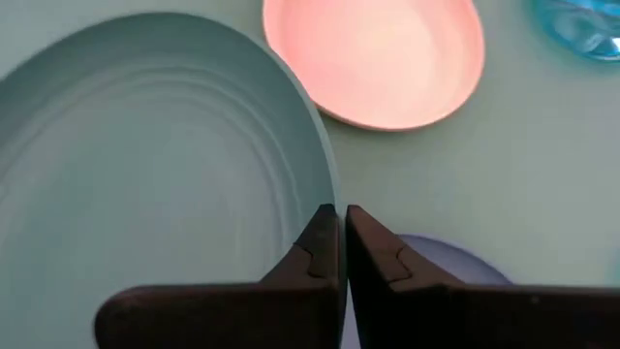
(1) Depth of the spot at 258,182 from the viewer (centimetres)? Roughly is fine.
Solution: About 14 centimeters.
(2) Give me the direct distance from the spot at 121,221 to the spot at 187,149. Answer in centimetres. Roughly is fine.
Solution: 4 centimeters
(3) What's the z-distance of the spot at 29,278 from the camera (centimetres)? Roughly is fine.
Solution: 14 centimeters or so.
